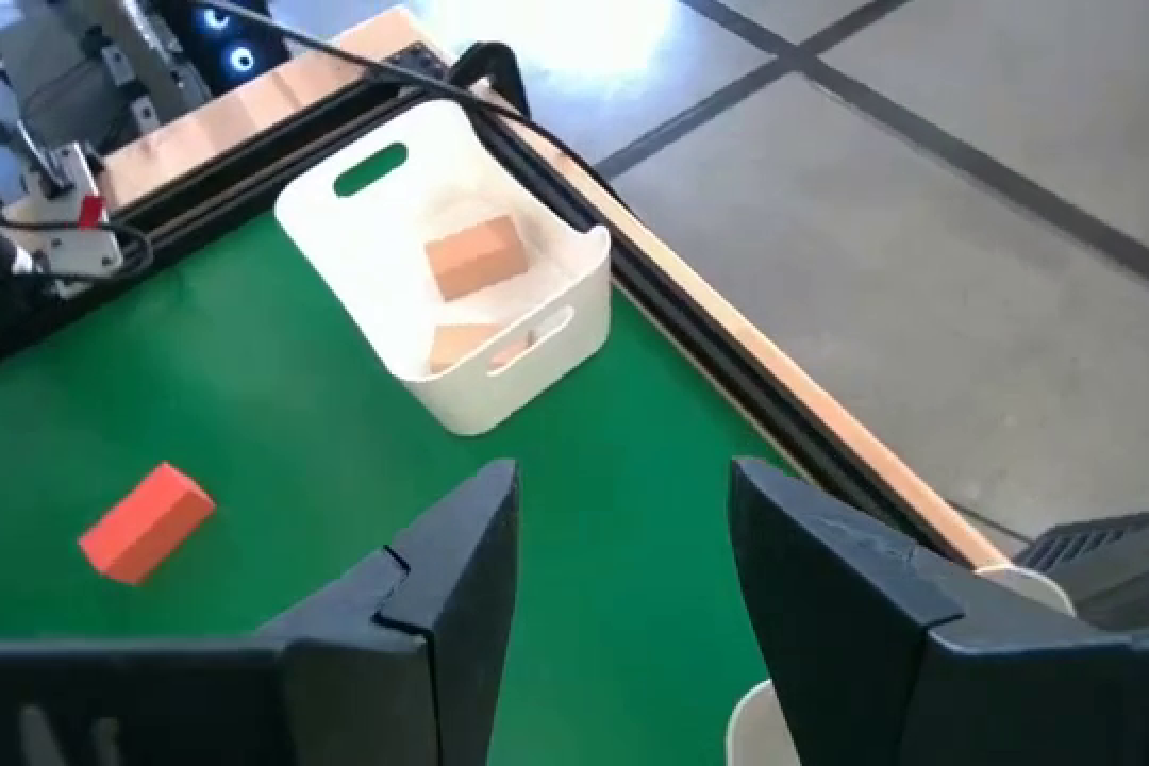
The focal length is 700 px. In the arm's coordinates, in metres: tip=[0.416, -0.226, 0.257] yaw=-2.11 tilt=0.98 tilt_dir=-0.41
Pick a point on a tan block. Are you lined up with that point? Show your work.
Tan block: pixel (477, 256)
Spot straight below the gripper: (701, 738)
Error right in the image: about -0.112 m
Error up in the image: about 0.271 m
Image right, in the arm's axes = (cos(yaw), sin(yaw)) = (cos(-2.11), sin(-2.11)) = (-0.513, -0.858)
Image up, in the arm's axes = (-sin(yaw), cos(yaw)) = (0.858, -0.513)
Move = error right * image right + error up * image up = -0.112 * (-0.513, -0.858) + 0.271 * (0.858, -0.513) = (0.290, -0.043) m
Target = tip + move = (0.416, -0.226) + (0.290, -0.043) = (0.706, -0.269) m
Distance to move = sqrt(0.290^2 + (-0.043)^2) = 0.293 m
Lined up (within 0.02 m)? 0.293 >= 0.02, so no
